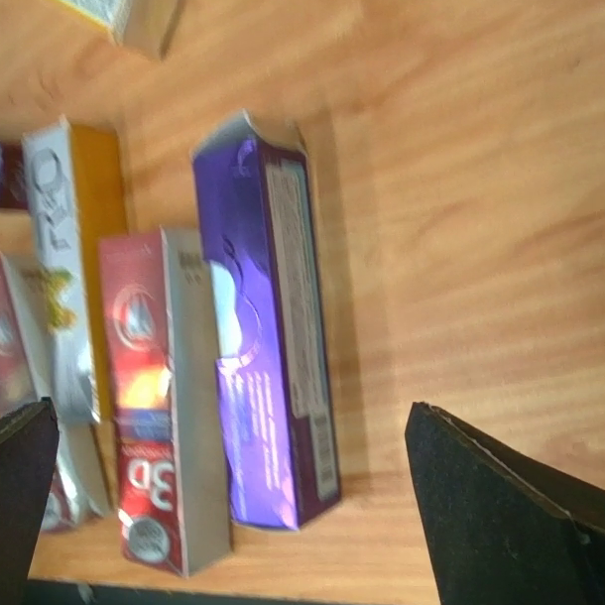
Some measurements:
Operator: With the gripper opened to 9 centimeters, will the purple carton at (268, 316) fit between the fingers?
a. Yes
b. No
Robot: a.
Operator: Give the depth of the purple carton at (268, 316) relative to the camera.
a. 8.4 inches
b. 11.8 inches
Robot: b.
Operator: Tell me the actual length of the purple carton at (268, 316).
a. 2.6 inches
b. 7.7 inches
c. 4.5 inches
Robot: b.
